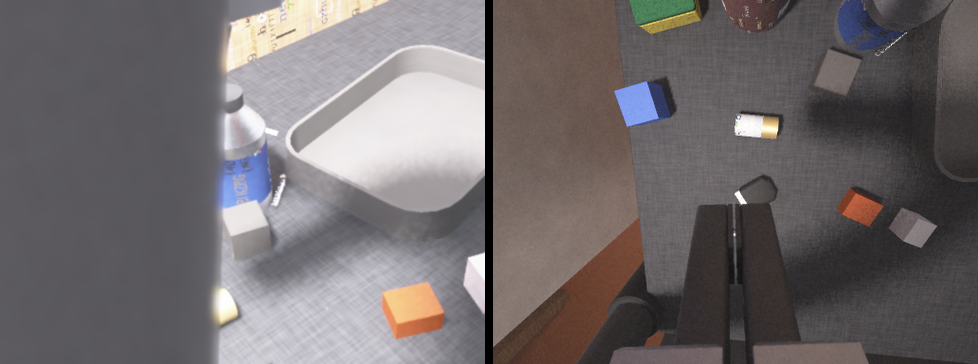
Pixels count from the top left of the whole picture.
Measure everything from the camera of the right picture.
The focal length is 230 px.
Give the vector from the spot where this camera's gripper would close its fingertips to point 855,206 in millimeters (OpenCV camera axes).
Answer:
(151, 14, 198)

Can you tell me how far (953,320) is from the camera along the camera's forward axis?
0.35 m

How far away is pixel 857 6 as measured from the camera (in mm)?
198

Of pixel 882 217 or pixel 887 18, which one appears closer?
pixel 887 18

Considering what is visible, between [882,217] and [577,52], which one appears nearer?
[882,217]

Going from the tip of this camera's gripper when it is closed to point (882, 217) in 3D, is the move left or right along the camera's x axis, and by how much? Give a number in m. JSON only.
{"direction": "right", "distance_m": 0.200}

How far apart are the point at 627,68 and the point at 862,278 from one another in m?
0.43

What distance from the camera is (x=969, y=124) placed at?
0.889 ft

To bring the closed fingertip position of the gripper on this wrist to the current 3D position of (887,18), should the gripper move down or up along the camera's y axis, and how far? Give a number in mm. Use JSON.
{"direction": "up", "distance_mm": 141}

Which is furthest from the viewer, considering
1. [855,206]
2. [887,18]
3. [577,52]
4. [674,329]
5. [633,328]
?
[577,52]

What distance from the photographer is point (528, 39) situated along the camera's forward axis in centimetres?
43.3

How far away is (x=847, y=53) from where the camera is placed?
26.5cm

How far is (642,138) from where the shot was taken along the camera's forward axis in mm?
315

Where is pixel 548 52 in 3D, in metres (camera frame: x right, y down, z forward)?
(-0.381, -0.263, 0.475)

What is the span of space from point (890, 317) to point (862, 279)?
8.5 centimetres

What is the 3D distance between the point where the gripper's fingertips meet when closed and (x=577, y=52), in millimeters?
671

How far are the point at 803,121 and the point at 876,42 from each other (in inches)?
4.05

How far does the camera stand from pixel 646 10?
0.789ft

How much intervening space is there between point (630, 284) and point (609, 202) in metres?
0.37

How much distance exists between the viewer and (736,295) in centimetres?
37.6

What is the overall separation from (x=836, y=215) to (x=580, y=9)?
721 millimetres

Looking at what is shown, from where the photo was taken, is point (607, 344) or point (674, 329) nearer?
point (607, 344)

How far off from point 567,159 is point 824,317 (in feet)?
2.01

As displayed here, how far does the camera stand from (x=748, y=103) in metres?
0.29

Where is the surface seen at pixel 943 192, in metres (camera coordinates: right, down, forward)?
(0.267, 0.014, 0.300)

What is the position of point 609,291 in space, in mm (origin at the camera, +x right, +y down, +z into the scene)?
(-748, 647, 1381)

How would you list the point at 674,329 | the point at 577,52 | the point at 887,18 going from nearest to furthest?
1. the point at 887,18
2. the point at 674,329
3. the point at 577,52
